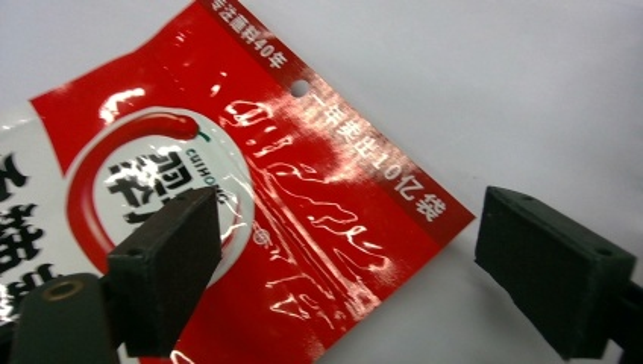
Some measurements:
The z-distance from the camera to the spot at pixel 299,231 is 10.5 cm.
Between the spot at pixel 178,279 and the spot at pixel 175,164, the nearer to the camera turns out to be the spot at pixel 178,279.
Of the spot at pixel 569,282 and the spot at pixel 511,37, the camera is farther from the spot at pixel 511,37.
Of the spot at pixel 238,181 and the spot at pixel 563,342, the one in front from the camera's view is the spot at pixel 563,342.
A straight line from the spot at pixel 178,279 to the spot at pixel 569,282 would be 7.7 cm long.
